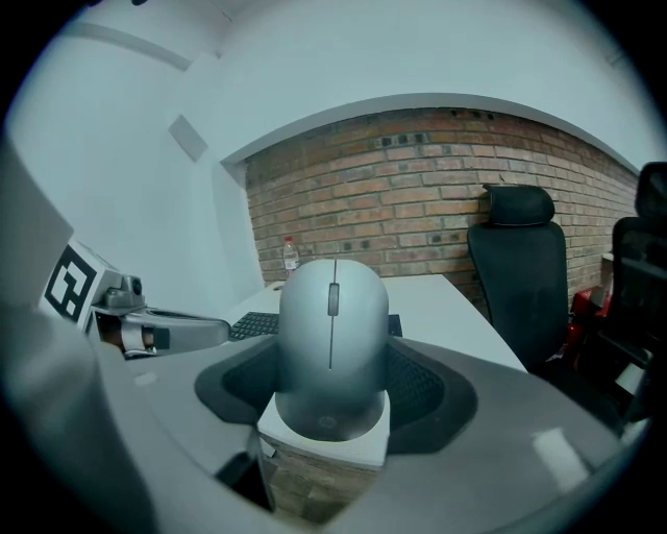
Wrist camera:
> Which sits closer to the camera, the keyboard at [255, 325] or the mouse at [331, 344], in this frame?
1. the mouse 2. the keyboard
1
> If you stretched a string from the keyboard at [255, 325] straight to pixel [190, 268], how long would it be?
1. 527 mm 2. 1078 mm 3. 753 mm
1
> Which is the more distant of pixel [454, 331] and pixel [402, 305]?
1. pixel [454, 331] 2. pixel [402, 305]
2
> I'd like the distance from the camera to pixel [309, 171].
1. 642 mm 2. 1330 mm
1
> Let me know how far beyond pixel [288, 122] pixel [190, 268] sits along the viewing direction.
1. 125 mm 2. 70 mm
1
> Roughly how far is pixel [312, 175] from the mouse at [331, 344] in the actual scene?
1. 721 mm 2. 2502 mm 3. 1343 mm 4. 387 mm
1
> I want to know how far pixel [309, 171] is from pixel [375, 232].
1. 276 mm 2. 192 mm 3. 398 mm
3
